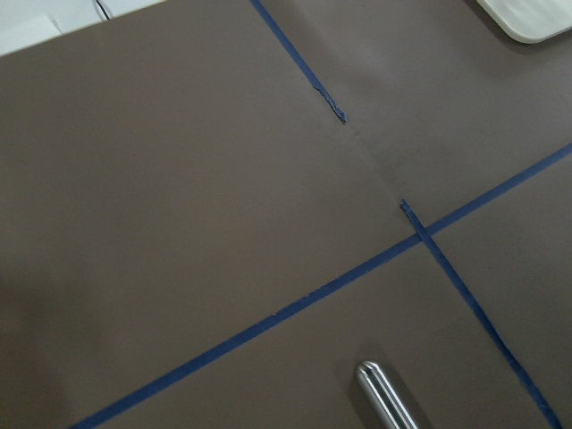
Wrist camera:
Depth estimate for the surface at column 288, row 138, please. around 0.441 meters
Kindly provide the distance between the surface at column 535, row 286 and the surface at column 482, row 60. around 0.279 meters
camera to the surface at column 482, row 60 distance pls around 0.506 meters
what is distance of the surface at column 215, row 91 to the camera around 0.456 meters
